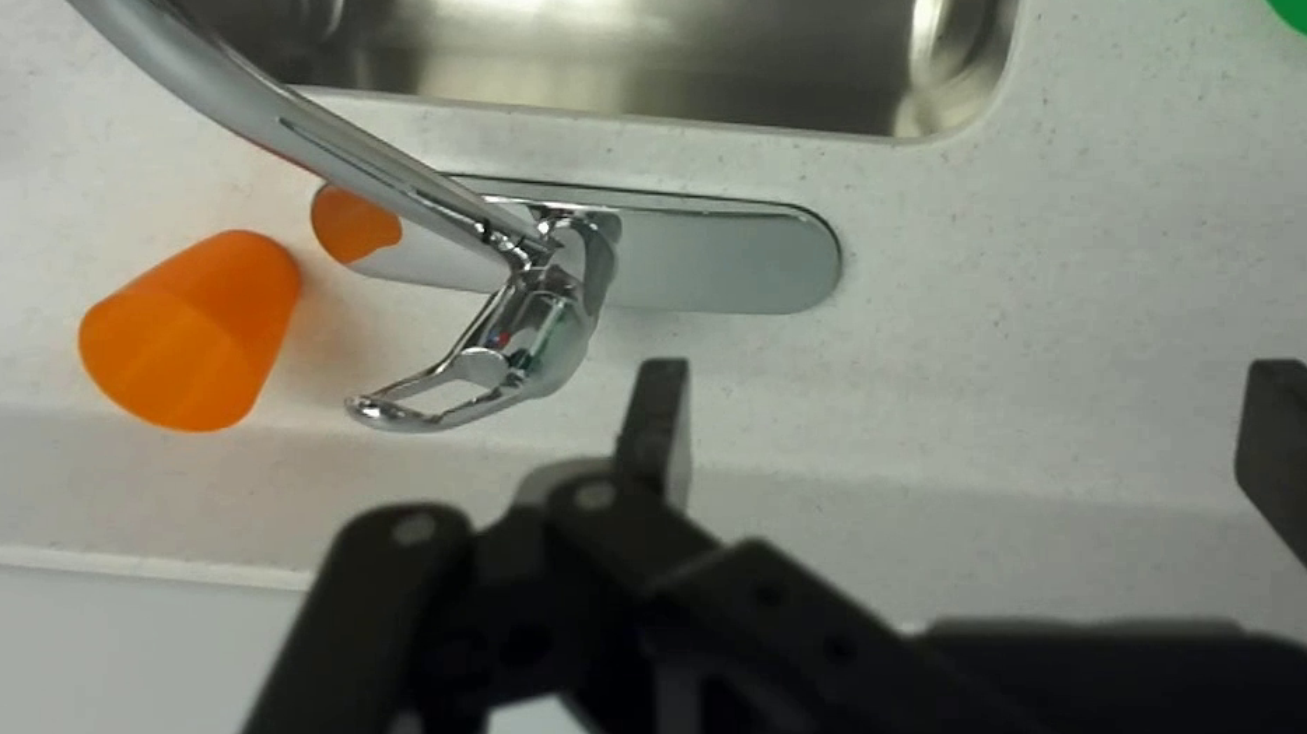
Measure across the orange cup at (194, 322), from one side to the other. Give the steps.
Physical span ≈ 7.4 cm
Edges: (157, 265), (250, 407)
Span in the image = √((250 - 157)² + (407 - 265)²) = 170 px
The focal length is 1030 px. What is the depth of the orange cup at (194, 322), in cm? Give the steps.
Distance = focal length · physical span / span in the image = 1030 · 7.4 / 170 = 44.8 cm
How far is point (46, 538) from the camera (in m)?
0.491
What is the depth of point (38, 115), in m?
0.477
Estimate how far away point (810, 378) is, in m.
0.540
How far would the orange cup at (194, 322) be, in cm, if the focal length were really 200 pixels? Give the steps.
Distance = focal length · physical span / span in the image = 200 · 7.4 / 170 = 8.7 cm
